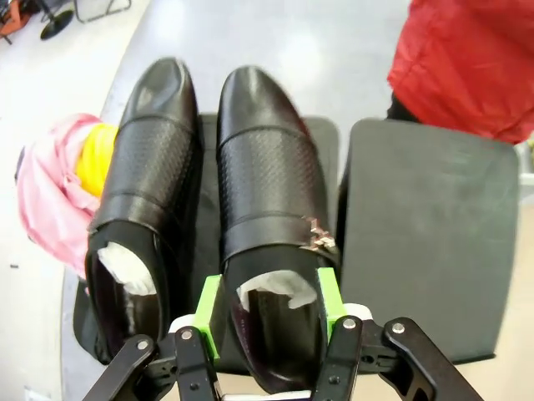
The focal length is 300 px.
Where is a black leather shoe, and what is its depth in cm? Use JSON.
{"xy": [271, 180], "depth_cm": 21.1}
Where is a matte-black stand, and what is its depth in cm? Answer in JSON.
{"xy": [58, 22], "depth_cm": 180.6}
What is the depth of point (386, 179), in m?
0.269
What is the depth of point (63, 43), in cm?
173.9
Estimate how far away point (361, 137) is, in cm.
27.0
